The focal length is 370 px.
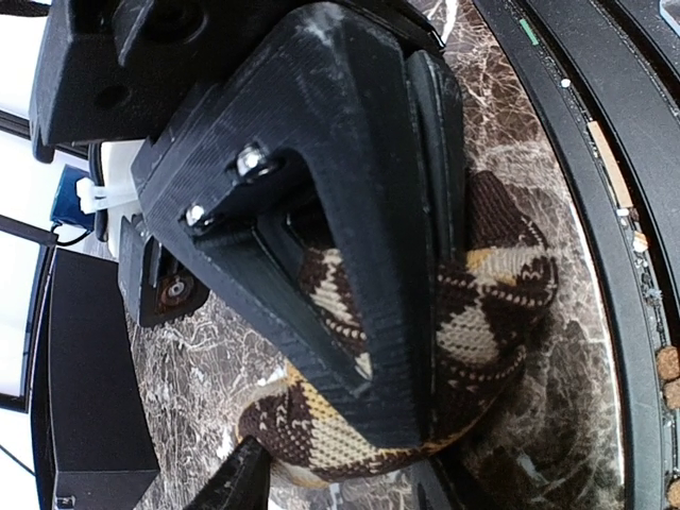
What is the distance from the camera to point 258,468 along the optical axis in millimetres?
78

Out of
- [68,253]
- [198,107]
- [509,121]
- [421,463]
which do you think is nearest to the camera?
[198,107]

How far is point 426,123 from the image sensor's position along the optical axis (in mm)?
66

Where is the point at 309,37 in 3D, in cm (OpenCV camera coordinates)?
(-0.3, -2.8, 4.1)

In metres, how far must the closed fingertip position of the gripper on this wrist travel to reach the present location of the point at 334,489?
0.039

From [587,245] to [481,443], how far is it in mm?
61

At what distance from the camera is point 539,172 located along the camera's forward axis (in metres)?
0.093

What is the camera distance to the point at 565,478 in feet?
0.224

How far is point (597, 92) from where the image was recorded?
8.2 centimetres

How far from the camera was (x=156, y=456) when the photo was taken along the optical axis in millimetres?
215

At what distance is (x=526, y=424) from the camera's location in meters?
0.080

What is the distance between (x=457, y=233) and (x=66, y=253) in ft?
1.235

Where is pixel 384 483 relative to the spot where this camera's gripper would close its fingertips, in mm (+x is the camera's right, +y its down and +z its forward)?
(15, 21, 11)

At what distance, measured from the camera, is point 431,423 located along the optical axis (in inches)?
2.56

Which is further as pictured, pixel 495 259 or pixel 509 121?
pixel 509 121

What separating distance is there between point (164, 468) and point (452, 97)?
0.267 m

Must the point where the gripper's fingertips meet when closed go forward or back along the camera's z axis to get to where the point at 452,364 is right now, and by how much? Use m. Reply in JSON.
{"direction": "back", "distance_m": 0.030}

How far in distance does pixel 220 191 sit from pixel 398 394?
49 mm

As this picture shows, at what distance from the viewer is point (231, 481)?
0.065 metres

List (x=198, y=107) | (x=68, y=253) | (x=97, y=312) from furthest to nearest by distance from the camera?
(x=68, y=253)
(x=97, y=312)
(x=198, y=107)

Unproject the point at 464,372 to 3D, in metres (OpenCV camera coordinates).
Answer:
(0.025, 0.021, 0.062)

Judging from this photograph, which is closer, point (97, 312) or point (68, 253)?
point (97, 312)

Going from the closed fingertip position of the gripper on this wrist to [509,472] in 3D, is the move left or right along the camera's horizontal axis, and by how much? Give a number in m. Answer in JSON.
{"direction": "right", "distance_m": 0.046}

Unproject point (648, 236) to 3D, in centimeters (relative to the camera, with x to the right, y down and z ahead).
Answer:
(8.4, -0.5, 7.1)

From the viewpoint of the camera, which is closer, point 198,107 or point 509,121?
point 198,107

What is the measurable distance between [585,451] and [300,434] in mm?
73

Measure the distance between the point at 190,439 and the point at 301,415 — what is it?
0.149 m
